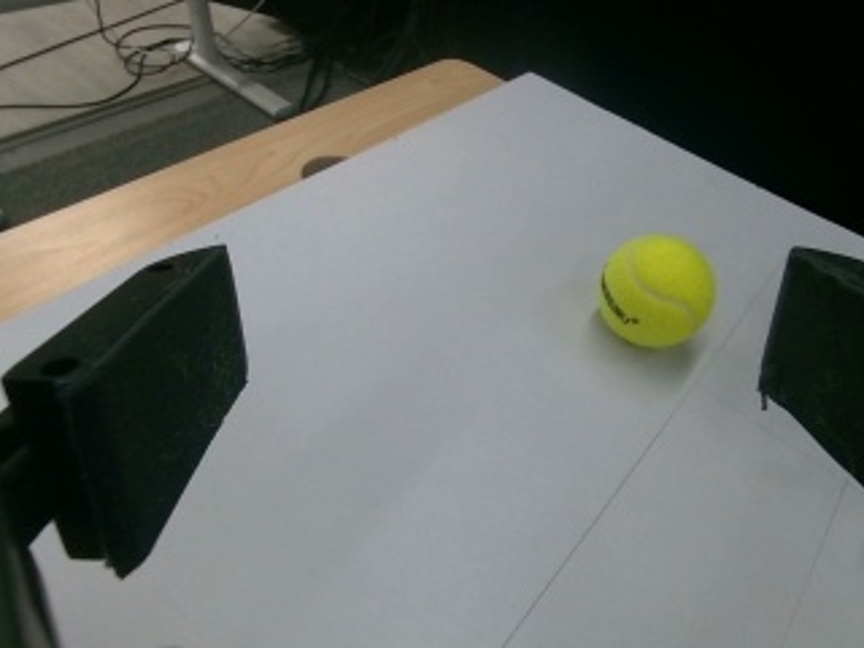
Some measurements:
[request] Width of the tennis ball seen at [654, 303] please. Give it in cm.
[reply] Around 6.1 cm, I'd say.
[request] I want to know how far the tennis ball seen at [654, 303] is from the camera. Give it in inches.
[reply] Somewhere near 12.6 in.
